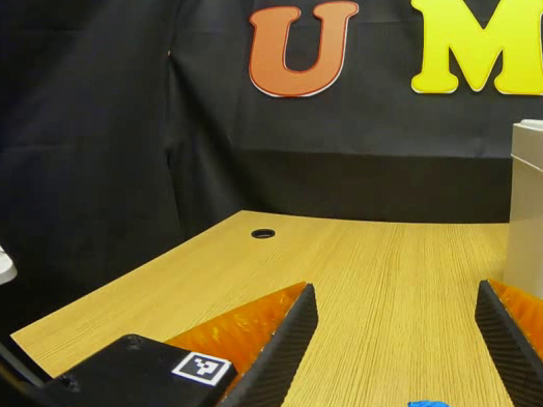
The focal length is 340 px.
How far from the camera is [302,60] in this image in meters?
0.755

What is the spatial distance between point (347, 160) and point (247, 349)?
2.293 ft

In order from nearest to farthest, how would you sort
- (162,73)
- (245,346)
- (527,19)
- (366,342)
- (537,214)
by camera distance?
(245,346) < (537,214) < (366,342) < (527,19) < (162,73)

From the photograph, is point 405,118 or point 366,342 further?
point 405,118

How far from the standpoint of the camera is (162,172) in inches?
36.90

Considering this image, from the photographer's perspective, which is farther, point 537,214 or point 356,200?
point 356,200

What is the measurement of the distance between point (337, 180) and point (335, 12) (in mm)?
478

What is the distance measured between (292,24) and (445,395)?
896mm

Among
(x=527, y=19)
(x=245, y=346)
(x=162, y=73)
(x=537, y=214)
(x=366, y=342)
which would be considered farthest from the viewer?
(x=162, y=73)

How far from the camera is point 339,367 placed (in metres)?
0.312

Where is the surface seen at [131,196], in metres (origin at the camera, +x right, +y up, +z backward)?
(-0.392, 0.005, -0.857)

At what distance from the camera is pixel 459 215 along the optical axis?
668 mm

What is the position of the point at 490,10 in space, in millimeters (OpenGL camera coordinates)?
(458, 500, -505)

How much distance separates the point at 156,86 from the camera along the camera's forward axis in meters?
0.863

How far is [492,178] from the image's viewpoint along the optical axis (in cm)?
60.8

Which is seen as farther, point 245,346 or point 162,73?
point 162,73

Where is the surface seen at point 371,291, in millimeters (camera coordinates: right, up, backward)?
(135, -149, -458)

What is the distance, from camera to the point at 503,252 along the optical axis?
0.497 m

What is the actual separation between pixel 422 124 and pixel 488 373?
0.596 m

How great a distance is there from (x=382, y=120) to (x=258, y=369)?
708mm

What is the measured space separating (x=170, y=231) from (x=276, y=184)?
38.0 centimetres

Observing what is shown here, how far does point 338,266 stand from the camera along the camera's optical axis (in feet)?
1.819

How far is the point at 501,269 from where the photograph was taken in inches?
17.23
